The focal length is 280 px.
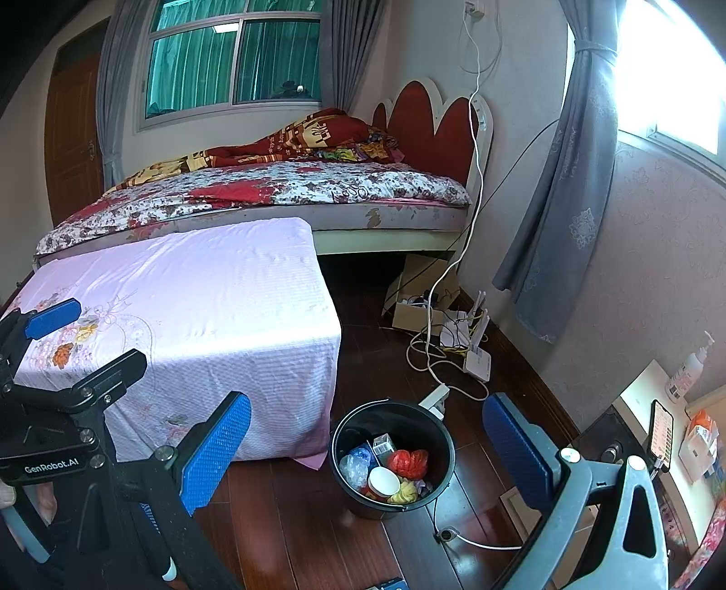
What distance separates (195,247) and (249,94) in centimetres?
194.6

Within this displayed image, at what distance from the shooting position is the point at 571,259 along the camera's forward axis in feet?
1.851

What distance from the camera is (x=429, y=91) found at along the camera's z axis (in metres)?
1.156

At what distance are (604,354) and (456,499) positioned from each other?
0.611 meters

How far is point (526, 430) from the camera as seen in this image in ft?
0.254

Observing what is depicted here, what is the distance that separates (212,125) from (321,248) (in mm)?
1709

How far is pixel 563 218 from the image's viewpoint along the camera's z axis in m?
0.563

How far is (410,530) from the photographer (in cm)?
53.0

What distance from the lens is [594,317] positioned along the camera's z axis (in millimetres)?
645

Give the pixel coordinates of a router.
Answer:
(477,361)

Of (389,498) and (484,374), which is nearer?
(389,498)

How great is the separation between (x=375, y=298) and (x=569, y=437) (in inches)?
40.24

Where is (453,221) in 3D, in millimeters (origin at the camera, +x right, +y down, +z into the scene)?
(371, -387, 1102)

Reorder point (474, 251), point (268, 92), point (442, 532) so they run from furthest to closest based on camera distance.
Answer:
point (268, 92) > point (474, 251) > point (442, 532)

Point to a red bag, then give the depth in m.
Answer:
(407, 462), 0.537 m

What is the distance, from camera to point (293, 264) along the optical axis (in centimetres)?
58.5

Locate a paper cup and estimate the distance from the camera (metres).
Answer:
(384, 480), 0.491 metres

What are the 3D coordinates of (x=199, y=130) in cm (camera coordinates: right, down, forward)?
(-130.9, -142.8, 155.0)

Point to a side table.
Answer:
(645, 409)

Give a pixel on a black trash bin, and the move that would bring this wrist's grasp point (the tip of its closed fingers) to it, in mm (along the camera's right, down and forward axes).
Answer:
[359,422], offset (-16, 200, 440)

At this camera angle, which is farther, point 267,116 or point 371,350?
point 267,116

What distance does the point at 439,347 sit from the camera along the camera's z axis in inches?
41.36
